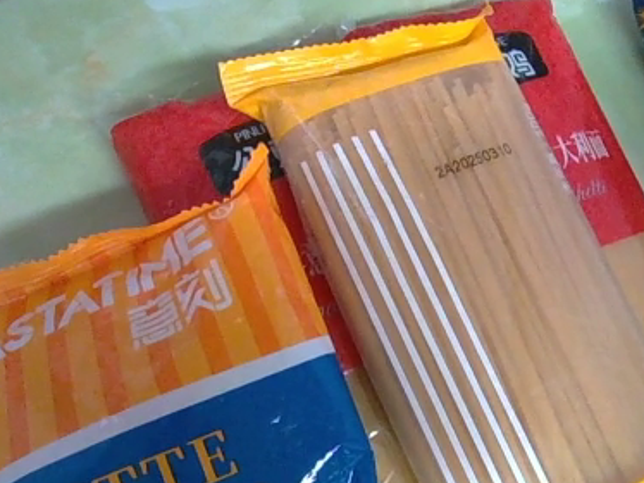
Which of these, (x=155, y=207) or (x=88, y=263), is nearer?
(x=88, y=263)

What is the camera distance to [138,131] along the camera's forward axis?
224 millimetres

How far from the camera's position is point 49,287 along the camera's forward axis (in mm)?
186

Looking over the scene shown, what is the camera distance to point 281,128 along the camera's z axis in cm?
20.3

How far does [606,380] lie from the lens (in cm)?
18.5

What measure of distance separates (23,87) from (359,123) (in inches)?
4.93

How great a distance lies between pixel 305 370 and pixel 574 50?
0.642 ft

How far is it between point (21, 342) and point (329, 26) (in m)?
0.166

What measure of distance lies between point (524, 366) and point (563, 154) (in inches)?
3.42

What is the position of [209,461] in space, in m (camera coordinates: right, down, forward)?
(-0.026, 0.051, 0.155)

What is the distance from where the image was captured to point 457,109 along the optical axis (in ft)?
0.677

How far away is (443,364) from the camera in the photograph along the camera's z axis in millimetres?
176

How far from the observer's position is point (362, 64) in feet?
0.698

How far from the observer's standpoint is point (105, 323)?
0.172 metres

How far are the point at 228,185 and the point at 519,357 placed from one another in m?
0.101

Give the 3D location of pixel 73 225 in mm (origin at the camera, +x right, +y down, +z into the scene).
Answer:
(-83, -5, 232)

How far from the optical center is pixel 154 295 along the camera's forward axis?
0.174 meters

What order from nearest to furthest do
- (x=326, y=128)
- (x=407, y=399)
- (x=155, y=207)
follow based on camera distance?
1. (x=407, y=399)
2. (x=326, y=128)
3. (x=155, y=207)

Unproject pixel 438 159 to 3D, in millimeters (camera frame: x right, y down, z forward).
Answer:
(34, -23, 198)

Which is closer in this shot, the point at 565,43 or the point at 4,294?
the point at 4,294

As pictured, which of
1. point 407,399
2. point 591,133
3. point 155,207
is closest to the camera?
point 407,399

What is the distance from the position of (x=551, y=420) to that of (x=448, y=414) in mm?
29

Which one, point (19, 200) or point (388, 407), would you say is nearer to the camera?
point (388, 407)
